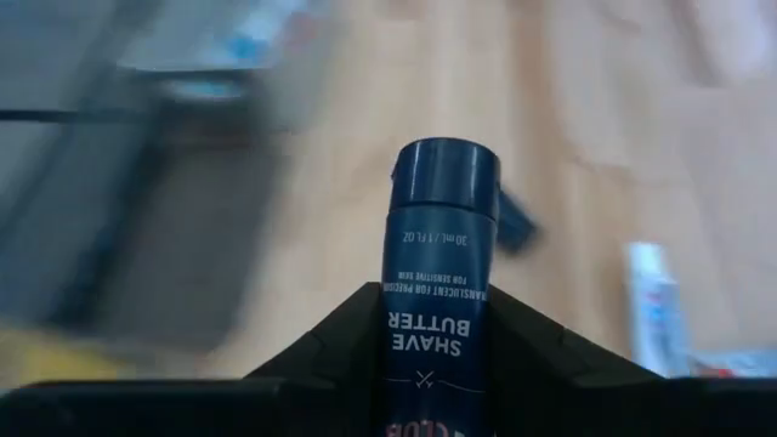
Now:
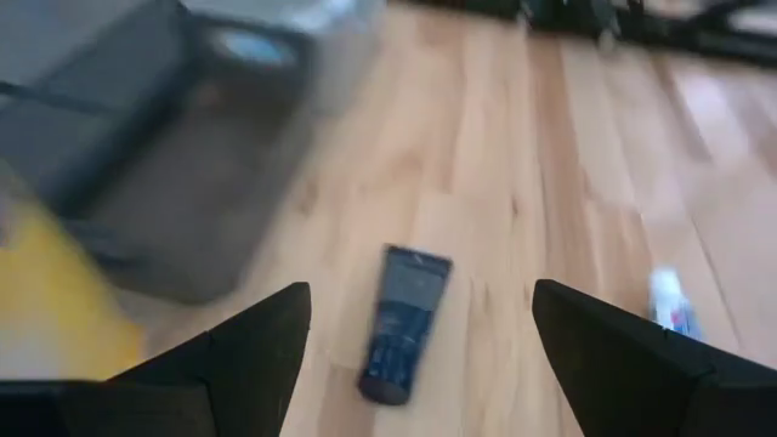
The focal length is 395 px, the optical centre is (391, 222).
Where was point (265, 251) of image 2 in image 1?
[259, 285]
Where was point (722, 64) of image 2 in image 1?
out of view
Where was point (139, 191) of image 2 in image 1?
[146, 246]
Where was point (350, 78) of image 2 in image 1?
[310, 82]
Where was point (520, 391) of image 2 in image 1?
hidden
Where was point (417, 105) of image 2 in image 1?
[384, 89]
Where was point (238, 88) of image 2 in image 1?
[207, 123]
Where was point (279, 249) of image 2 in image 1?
[271, 280]
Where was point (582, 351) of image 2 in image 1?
on the gripper
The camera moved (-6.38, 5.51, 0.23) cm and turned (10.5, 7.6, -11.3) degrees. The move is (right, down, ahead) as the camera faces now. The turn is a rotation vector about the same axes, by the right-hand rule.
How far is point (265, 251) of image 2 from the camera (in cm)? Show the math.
Same point in image 1: (259, 285)
Lens distortion: small
Without the rotation = (259, 285) rotated by (-10.5, -7.6, 11.3) degrees = (172, 332)
Parallax in x = 172 − 265 = -93 px
Pixels from centre = 172 − 391 = -219 px
Depth = (focal length × move right − pixels from centre × move ahead) ÷ parallax = (395 × (-6.38) − (-219) × 0.23) ÷ (-93) = (-2520.1 − (-50.37)) ÷ (-93) = -2469.73 ÷ (-93) = 26.6 cm
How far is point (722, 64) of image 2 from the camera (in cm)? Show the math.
Same point in image 1: out of view, so can't triangulate
Depth ≈ 49.6 cm
